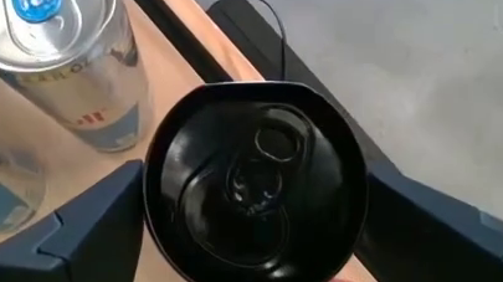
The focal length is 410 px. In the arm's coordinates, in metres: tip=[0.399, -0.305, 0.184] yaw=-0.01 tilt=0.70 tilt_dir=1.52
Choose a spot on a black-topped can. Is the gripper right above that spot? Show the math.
Black-topped can: at (255, 190)
Going straight down, the gripper lands at: (262, 180)
Offset right in the image ≈ -0.004 m
Offset up in the image ≈ -0.005 m
Image right, in the arm's axes = (cos(yaw), sin(yaw)) = (cos(-0.01), sin(-0.01)) = (1.000, -0.010)
Image up, in the arm's axes = (-sin(yaw), cos(yaw)) = (0.010, 1.000)
Move = offset right × image right + offset up × image up = -0.004 × (1.000, -0.010) + (-0.005) × (0.010, 1.000) = (-0.004, -0.005) m
Target = tip + move = (0.399, -0.305) + (-0.004, -0.005) = (0.395, -0.310) m
Length of the move = √((-0.004)² + (-0.005)²) = 0.006 m
Lined up (within 0.02 m)? 0.006 < 0.02, so yes
